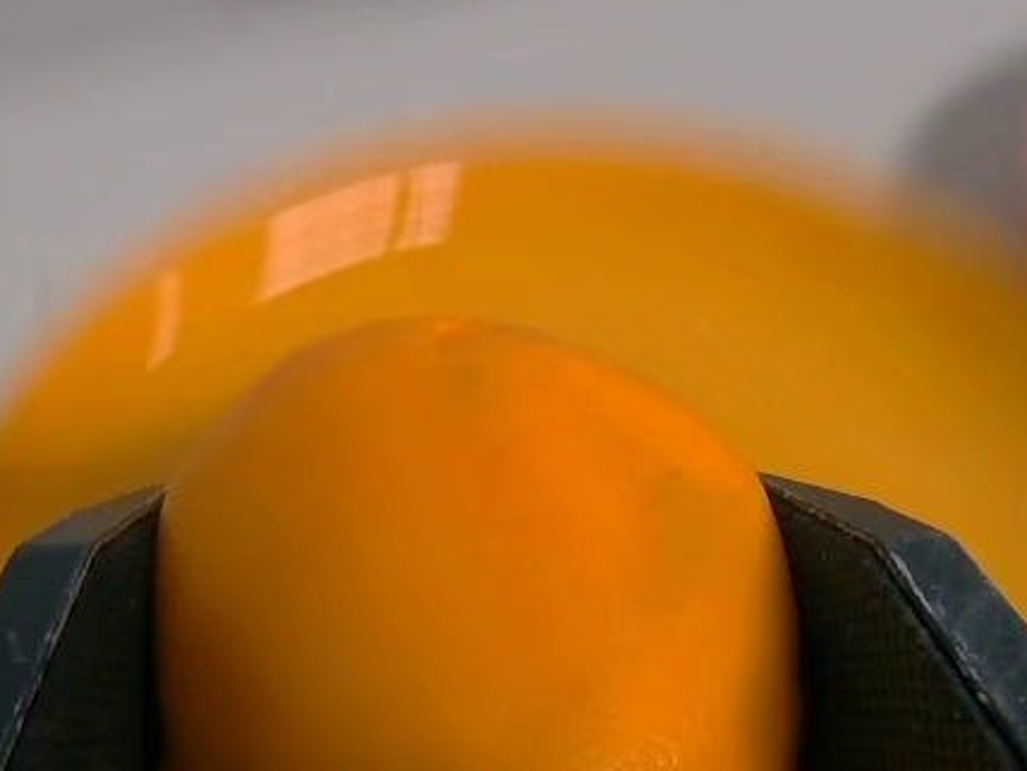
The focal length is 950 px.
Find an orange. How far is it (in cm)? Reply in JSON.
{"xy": [479, 623], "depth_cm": 7.2}
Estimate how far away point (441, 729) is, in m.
0.07
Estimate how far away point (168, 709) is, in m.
0.08
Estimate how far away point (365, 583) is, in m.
0.07
